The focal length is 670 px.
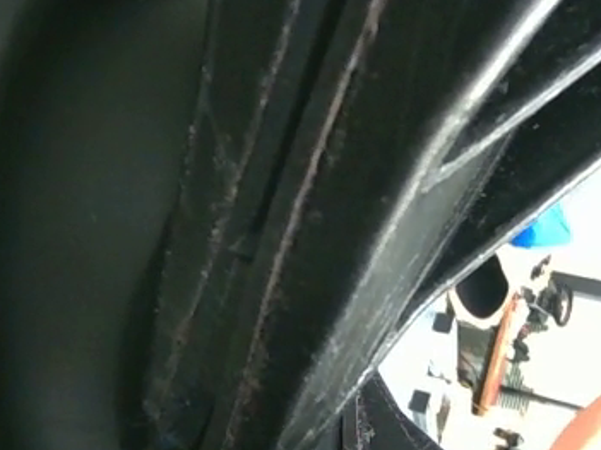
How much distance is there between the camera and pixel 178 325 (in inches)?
2.48

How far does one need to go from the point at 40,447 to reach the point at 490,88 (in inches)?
3.46

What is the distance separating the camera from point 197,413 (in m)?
0.065

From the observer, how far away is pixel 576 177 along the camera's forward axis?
0.276 ft

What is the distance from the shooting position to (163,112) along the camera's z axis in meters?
0.105

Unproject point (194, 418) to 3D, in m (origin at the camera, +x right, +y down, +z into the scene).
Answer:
(-0.010, 0.019, 0.065)

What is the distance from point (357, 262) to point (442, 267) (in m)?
0.029

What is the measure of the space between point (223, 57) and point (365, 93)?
1.3cm

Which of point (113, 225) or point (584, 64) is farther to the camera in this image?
point (113, 225)

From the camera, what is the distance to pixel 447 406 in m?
1.025

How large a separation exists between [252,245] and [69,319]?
0.180ft

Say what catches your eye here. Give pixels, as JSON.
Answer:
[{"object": "lid", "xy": [9, 207]}]

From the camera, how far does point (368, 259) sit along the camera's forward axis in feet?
0.176

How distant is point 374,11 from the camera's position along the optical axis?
49mm

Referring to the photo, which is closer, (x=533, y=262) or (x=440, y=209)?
(x=440, y=209)

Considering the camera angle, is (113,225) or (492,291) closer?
(113,225)

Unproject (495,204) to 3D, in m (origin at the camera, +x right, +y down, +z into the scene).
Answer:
(0.024, -0.003, 0.083)

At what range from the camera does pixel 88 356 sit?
101 mm
